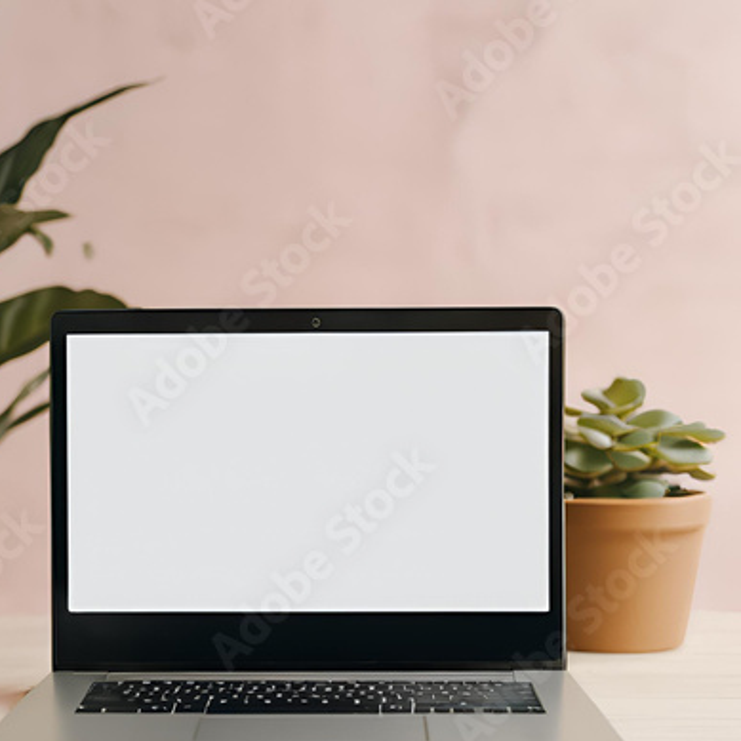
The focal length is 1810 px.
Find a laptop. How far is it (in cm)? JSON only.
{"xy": [307, 543], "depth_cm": 114.5}
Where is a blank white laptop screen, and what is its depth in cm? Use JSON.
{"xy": [307, 473], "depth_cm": 115.0}
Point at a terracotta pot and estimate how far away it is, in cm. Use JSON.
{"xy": [631, 570], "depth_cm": 122.5}
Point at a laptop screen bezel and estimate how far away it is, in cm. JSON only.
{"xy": [309, 625], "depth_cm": 113.2}
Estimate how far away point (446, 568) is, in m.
1.14
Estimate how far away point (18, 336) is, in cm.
124.1
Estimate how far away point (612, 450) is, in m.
1.25
